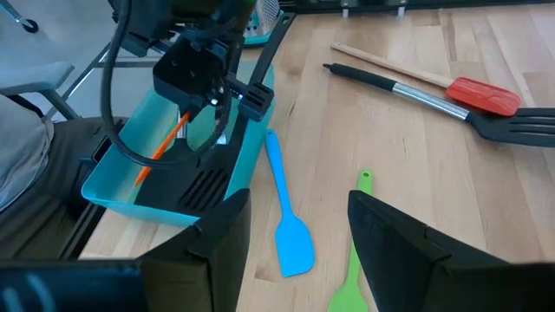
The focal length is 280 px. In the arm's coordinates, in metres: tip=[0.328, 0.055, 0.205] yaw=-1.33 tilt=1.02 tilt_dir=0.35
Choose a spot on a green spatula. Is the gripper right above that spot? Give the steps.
Green spatula: at (348, 299)
Where the gripper would land: (324, 304)
Gap right in the picture ≈ 0.024 m
Gap up in the picture ≈ 0.003 m
Picture right, in the arm's axes = (cos(yaw), sin(yaw)) = (cos(-1.33), sin(-1.33)) = (0.238, -0.971)
Picture up, in the arm's axes = (-sin(yaw), cos(yaw)) = (0.971, 0.238)
Move = gap right * picture right + gap up * picture up = 0.024 * (0.238, -0.971) + 0.003 * (0.971, 0.238) = (0.009, -0.023) m
New position = tip + move = (0.328, 0.055) + (0.009, -0.023) = (0.337, 0.032) m
Length of the move = sqrt(0.009^2 + (-0.023)^2) = 0.025 m
Lined up (within 0.02 m)? 0.025 >= 0.02, so no
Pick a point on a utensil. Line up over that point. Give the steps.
Utensil: at (293, 241)
Where the gripper would land: (324, 304)
Gap right in the picture ≈ -0.028 m
Gap up in the picture ≈ 0.065 m
Picture right, in the arm's axes = (cos(yaw), sin(yaw)) = (cos(-1.33), sin(-1.33)) = (0.238, -0.971)
Picture up, in the arm's axes = (-sin(yaw), cos(yaw)) = (0.971, 0.238)
Move = gap right * picture right + gap up * picture up = -0.028 * (0.238, -0.971) + 0.065 * (0.971, 0.238) = (0.056, 0.043) m
New position = tip + move = (0.328, 0.055) + (0.056, 0.043) = (0.384, 0.098) m
Length of the move = sqrt(0.056^2 + 0.043^2) = 0.071 m
Lined up before moving (within 0.02 m)? 0.071 >= 0.02, so no
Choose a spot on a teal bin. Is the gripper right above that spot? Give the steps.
Teal bin: at (108, 190)
Where the gripper would land: (324, 304)
Gap right in the picture ≈ -0.275 m
Gap up in the picture ≈ 0.141 m
Picture right, in the arm's axes = (cos(yaw), sin(yaw)) = (cos(-1.33), sin(-1.33)) = (0.238, -0.971)
Picture up, in the arm's axes = (-sin(yaw), cos(yaw)) = (0.971, 0.238)
Move = gap right * picture right + gap up * picture up = -0.275 * (0.238, -0.971) + 0.141 * (0.971, 0.238) = (0.071, 0.301) m
New position = tip + move = (0.328, 0.055) + (0.071, 0.301) = (0.399, 0.356) m
Length of the move = sqrt(0.071^2 + 0.301^2) = 0.309 m
Lined up (within 0.02 m)? 0.309 >= 0.02, so no
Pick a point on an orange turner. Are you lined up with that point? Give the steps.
Orange turner: at (492, 99)
Where the gripper would land: (324, 304)
Gap right in the picture ≈ 0.246 m
Gap up in the picture ≈ 0.233 m
Picture right, in the arm's axes = (cos(yaw), sin(yaw)) = (cos(-1.33), sin(-1.33)) = (0.238, -0.971)
Picture up, in the arm's axes = (-sin(yaw), cos(yaw)) = (0.971, 0.238)
Move = gap right * picture right + gap up * picture up = 0.246 * (0.238, -0.971) + 0.233 * (0.971, 0.238) = (0.285, -0.183) m
New position = tip + move = (0.328, 0.055) + (0.285, -0.183) = (0.613, -0.128) m
Length of the move = sqrt(0.285^2 + (-0.183)^2) = 0.339 m
Lined up (within 0.02 m)? 0.339 >= 0.02, so no
